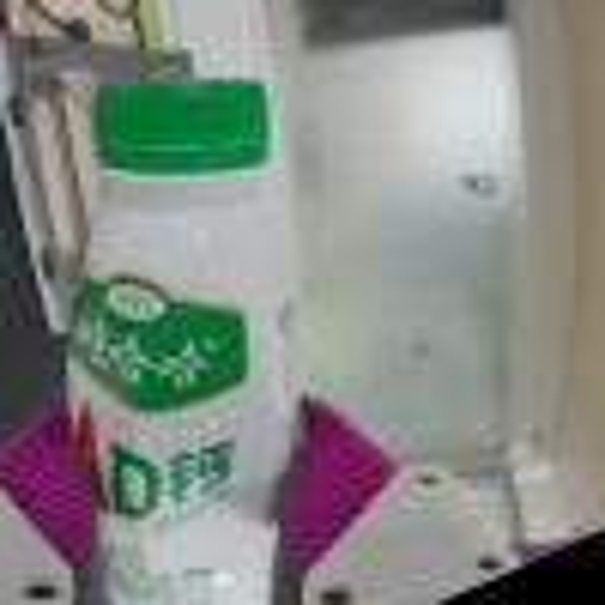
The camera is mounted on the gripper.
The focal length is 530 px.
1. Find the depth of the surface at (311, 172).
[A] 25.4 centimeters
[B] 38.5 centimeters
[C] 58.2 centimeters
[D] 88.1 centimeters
C
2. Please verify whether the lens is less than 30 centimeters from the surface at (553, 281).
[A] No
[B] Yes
A
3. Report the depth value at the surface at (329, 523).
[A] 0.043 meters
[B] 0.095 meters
B
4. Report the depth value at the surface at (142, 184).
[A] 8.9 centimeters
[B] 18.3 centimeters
A
